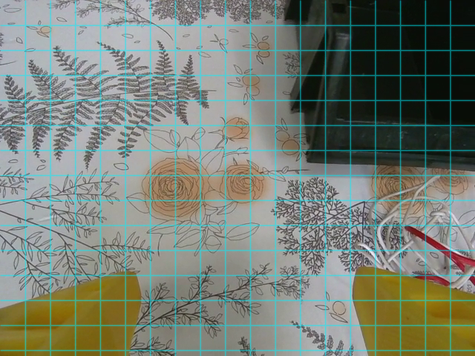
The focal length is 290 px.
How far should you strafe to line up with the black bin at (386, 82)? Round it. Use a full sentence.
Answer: The left/right gap between the gripper fingers and the black bin at (386, 82) measures 4 inches right.
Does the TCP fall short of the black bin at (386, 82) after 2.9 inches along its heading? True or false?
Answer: true
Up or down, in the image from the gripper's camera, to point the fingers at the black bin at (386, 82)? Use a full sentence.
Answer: For pointing at the black bin at (386, 82), the required shift in the wrist image is up.
